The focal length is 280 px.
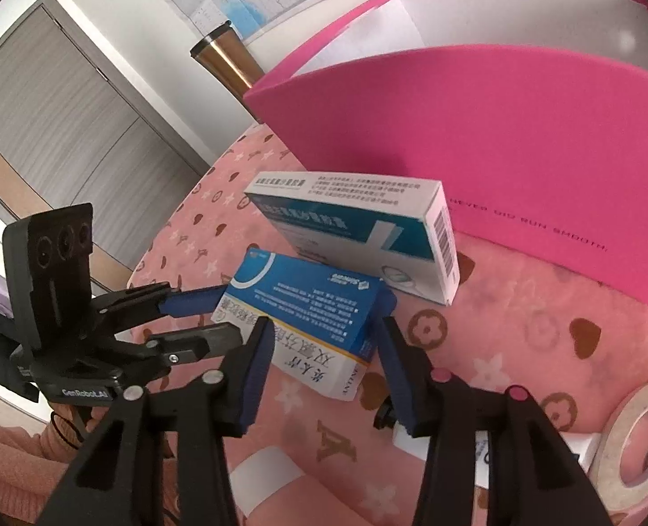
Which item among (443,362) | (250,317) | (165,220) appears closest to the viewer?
(443,362)

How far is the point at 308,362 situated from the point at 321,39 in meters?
0.223

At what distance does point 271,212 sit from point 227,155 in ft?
1.020

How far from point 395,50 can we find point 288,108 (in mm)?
180

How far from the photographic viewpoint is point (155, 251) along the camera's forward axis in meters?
0.366

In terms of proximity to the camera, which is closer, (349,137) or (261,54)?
(349,137)

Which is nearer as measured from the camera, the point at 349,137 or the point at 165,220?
the point at 349,137

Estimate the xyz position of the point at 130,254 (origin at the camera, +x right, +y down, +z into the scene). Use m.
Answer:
(-0.974, -0.036, 1.135)

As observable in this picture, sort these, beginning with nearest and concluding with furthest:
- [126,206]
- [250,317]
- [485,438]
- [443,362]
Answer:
[485,438] → [443,362] → [250,317] → [126,206]

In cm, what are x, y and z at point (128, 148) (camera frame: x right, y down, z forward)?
(-93.1, -53.7, 97.4)

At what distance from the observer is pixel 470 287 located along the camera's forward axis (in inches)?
4.88

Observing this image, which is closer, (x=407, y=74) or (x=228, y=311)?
(x=407, y=74)

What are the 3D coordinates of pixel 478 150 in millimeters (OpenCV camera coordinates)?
(56, -40, 82)

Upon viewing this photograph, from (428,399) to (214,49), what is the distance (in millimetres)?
481

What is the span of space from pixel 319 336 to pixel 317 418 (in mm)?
47

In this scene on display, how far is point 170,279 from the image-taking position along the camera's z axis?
0.959 feet

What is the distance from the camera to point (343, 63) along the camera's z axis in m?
0.083

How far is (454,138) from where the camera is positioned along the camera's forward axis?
0.086 metres

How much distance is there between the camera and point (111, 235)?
1039mm

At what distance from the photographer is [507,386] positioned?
9.1 centimetres

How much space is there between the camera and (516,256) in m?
0.116

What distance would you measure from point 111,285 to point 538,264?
1.546 meters

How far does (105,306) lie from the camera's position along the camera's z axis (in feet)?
0.514
